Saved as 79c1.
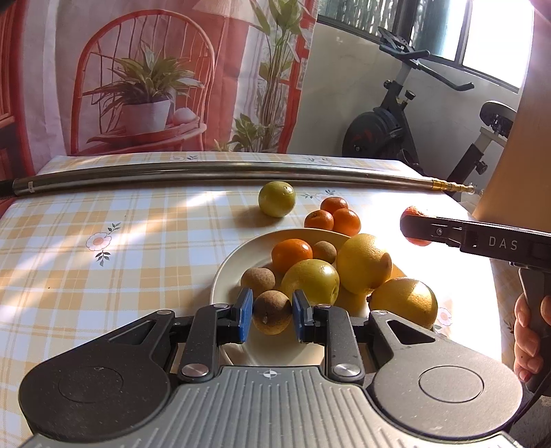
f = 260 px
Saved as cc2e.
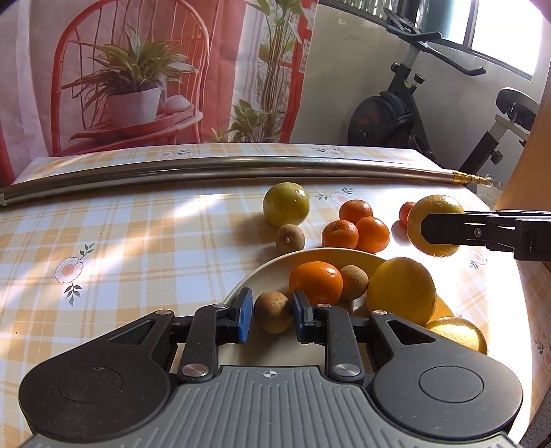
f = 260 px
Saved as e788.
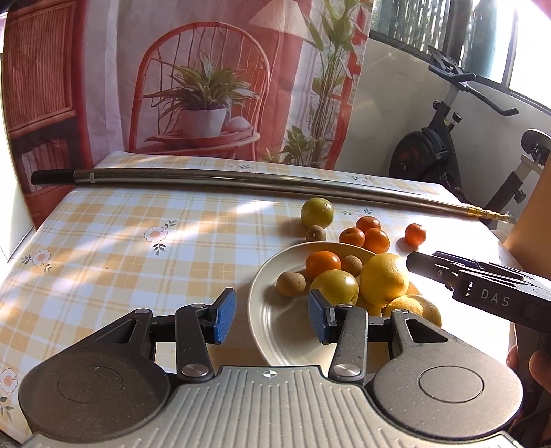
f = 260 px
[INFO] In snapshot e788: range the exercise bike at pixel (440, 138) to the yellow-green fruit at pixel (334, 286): 126.7 cm
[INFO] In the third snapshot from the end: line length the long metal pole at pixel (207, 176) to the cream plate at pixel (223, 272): 20.3 cm
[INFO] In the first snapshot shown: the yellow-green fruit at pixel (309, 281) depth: 18.7 cm
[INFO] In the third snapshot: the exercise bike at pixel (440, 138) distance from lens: 103.7 cm
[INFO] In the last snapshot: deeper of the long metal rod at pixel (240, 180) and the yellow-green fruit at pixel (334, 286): the long metal rod
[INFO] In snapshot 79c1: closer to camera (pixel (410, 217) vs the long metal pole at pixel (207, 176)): pixel (410, 217)
